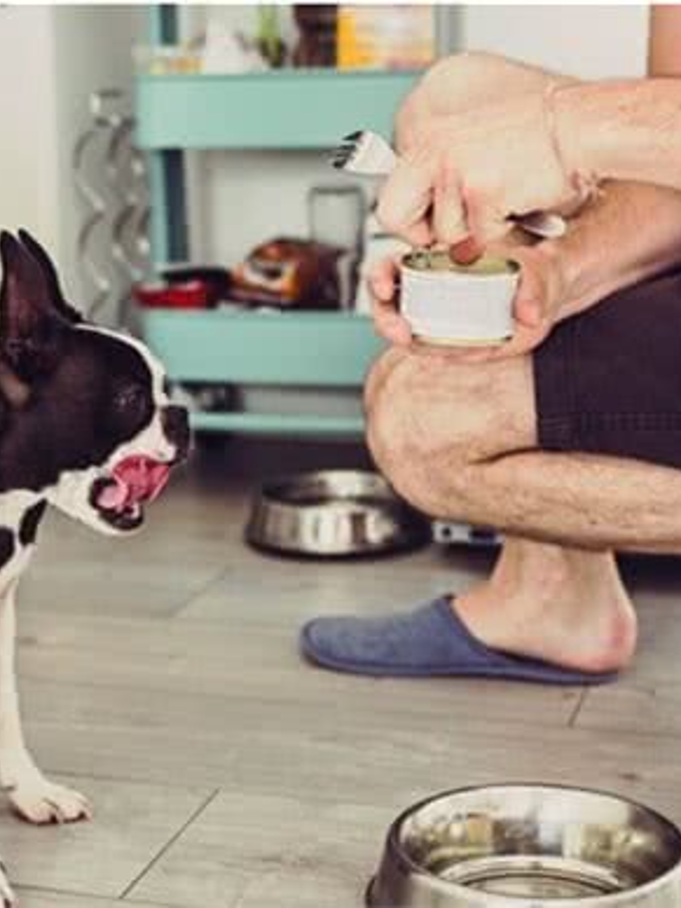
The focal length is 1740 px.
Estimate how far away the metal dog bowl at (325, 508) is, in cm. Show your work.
Endpoints: (246, 520), (428, 521)
Actual size ≈ 24.1 cm
Size in pixels = √((428 - 246)² + (521 - 520)²) = 182 px
Distance from the camera = focal length × actual size / size in pixels = 1740 × 24.1 / 182 = 230.4 cm
